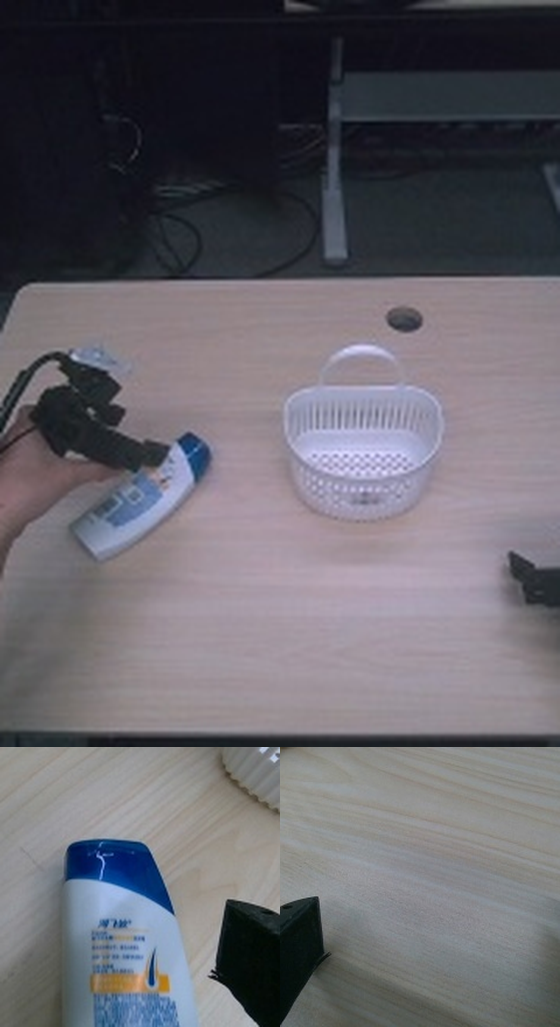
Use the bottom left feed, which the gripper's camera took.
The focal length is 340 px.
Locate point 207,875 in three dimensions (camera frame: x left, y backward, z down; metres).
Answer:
(-0.038, -0.210, -0.007)

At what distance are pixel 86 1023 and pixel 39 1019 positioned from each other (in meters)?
0.039

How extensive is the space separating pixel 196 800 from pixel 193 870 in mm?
48

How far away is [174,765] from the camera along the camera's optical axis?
232 millimetres

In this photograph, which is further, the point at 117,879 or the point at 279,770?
the point at 279,770

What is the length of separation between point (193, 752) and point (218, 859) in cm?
7.8

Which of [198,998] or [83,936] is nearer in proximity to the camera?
[83,936]

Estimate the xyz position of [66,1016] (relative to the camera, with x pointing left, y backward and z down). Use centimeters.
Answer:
(3.1, -13.9, 5.5)

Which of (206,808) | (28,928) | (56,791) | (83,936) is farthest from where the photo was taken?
(206,808)

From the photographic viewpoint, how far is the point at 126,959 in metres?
0.144

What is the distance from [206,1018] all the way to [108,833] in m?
0.114

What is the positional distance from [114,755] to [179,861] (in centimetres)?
8.2

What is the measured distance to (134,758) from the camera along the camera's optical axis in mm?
225

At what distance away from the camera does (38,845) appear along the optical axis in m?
0.188

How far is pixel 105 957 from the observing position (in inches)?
5.55

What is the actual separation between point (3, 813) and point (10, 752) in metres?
0.044

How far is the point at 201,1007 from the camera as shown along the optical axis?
0.599ft

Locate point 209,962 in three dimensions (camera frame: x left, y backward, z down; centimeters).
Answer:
(-3.6, -19.2, 4.1)

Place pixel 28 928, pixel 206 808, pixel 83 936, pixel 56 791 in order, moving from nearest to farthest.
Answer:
pixel 83 936 → pixel 28 928 → pixel 56 791 → pixel 206 808

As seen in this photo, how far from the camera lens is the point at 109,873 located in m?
0.156

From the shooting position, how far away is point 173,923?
0.162 meters

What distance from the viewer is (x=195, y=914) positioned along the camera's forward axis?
0.199 m

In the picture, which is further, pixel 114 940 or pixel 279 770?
pixel 279 770
